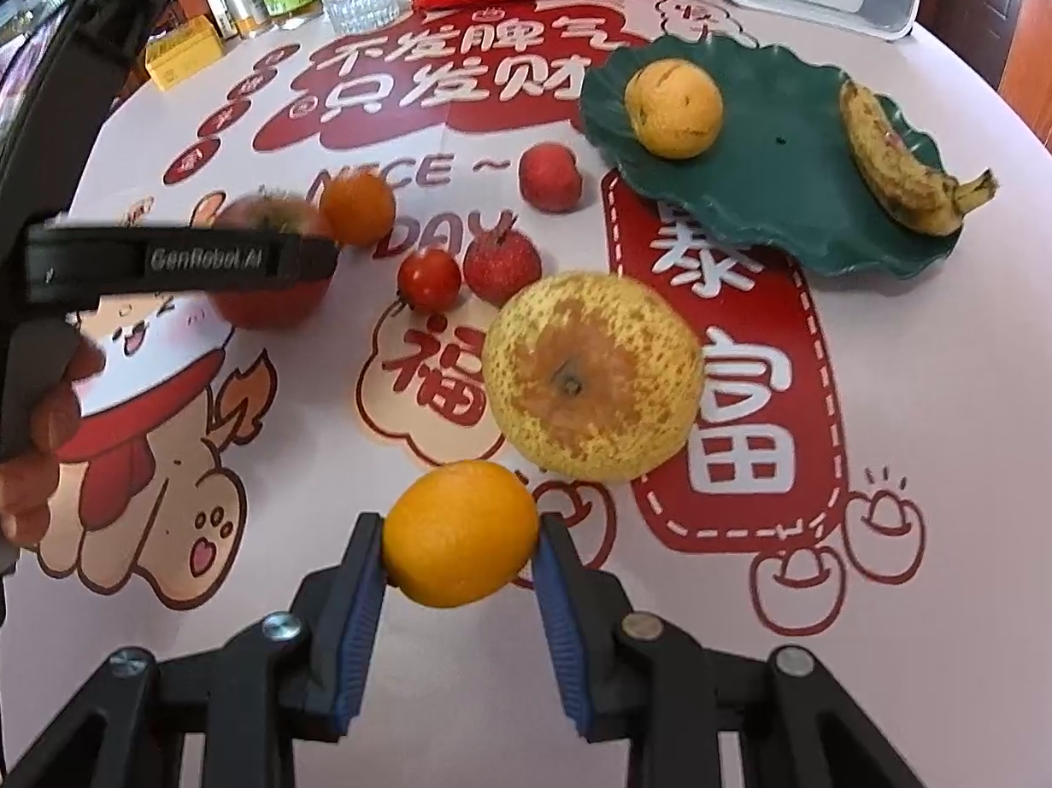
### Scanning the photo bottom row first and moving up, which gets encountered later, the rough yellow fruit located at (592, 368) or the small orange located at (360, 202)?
the small orange

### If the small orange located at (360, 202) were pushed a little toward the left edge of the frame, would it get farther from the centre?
yes

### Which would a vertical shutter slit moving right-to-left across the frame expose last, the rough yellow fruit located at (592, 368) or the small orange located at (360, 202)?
the small orange

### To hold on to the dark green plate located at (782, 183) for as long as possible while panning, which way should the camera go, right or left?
right

